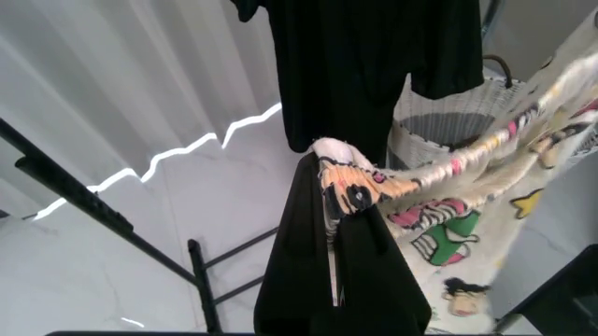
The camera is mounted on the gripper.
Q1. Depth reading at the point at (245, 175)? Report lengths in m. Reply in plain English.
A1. Judging by eye, the point at (245, 175) is 1.37 meters from the camera.

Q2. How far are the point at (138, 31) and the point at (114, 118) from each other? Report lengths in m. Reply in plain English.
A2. Between the point at (138, 31) and the point at (114, 118), the distance is 0.39 meters.

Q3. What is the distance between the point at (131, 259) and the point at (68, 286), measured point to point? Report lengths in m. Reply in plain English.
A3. The vector from the point at (131, 259) to the point at (68, 286) has a length of 0.25 meters.

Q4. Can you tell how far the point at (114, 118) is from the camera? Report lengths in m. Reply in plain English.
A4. The camera is separated from the point at (114, 118) by 1.27 meters.

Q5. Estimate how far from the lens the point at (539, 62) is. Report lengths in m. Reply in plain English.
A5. The distance from the camera to the point at (539, 62) comes out to 1.35 meters.

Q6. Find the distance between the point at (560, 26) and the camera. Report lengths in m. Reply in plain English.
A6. Relative to the camera, the point at (560, 26) sits at a depth of 1.25 meters.

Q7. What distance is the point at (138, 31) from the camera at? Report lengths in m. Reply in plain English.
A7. The point at (138, 31) lies at roughly 1.09 meters from the camera.

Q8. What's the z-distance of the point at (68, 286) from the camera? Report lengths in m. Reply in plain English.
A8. The point at (68, 286) lies at roughly 1.17 meters from the camera.

